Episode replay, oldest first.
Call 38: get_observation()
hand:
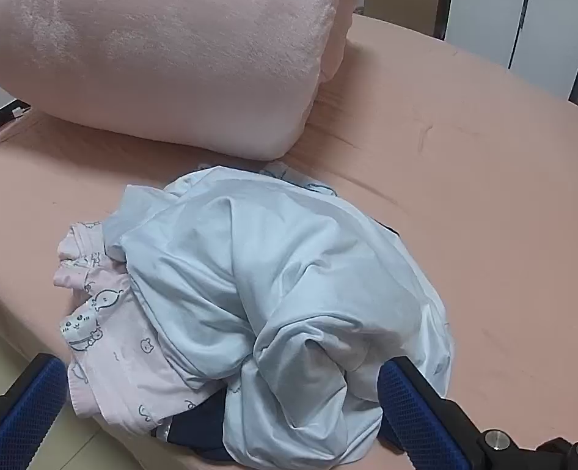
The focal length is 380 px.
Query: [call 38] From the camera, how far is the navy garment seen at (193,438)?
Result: 0.254 m
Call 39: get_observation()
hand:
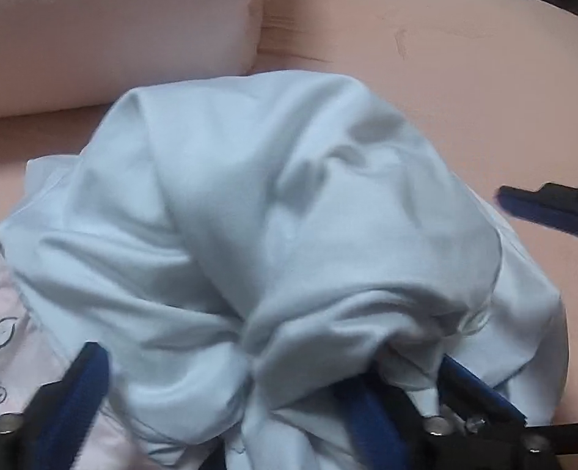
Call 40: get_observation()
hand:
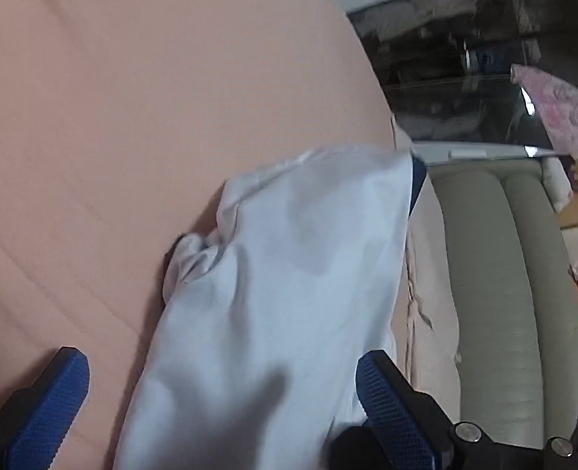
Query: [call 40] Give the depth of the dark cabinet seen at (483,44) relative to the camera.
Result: 1.717 m
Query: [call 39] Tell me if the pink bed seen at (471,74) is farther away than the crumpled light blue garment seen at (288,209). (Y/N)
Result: Y
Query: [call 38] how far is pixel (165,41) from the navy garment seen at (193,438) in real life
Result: 0.377 m
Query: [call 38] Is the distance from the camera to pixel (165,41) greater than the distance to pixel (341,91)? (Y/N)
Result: N
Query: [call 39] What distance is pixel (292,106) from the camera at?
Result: 0.108 m
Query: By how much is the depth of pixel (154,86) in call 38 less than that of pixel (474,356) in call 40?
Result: 0.628 m
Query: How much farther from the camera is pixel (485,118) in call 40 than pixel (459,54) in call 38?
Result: 1.026 m
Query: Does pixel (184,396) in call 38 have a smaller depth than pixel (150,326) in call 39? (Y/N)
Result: N
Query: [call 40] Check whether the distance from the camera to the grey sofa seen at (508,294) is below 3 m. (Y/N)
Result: Y
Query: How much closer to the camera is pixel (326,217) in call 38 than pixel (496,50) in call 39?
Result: 0.227 m
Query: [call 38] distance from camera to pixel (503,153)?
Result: 0.643 m
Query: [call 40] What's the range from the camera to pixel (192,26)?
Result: 0.238 m
